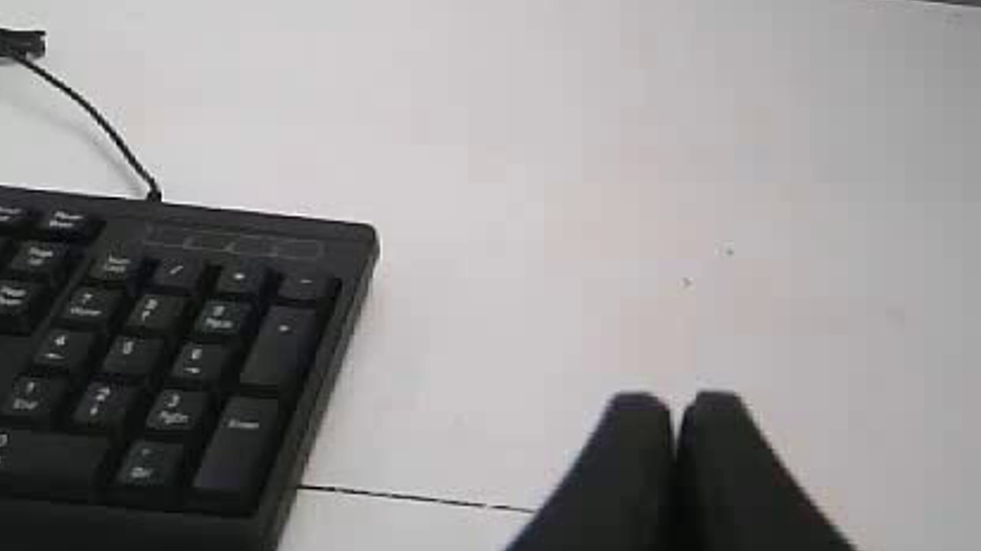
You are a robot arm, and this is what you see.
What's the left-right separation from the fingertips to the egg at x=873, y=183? I can't see the egg here.
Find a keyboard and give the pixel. x=124, y=378
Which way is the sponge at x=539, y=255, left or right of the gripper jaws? I don't see a sponge.
